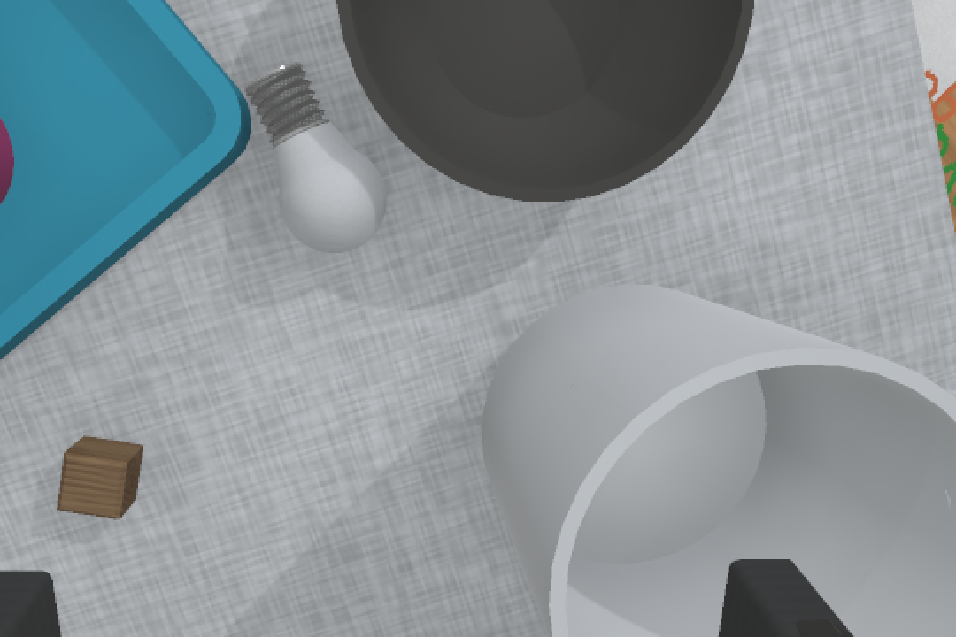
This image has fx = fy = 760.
What advance is still needed to bring the fingertips level with the cube?
1: 54 mm 2: 107 mm 3: 27 mm
2
how far should the hand go to the side and up or down to be in front of the bowl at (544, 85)
1: 42 mm to the right / 68 mm up 2: 42 mm to the left / 68 mm up 3: 42 mm to the right / 68 mm down 4: 42 mm to the left / 68 mm down
1
The mug on the left side of the tool?
1: No 2: Yes
1
Distance of the bowl from the lens?
1: 214 mm 2: 85 mm 3: 339 mm 4: 135 mm
1
In the wrist view, how should the gripper be shifted to sit in line with the tray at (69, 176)?
1: 90 mm to the left / 44 mm down 2: 90 mm to the right / 44 mm down 3: 90 mm to the left / 44 mm up 4: 90 mm to the right / 44 mm up
3
What's the left-right and up-down distance between where the gripper is pointing and the bulb?
1: 19 mm to the left / 49 mm down 2: 19 mm to the left / 49 mm up
2
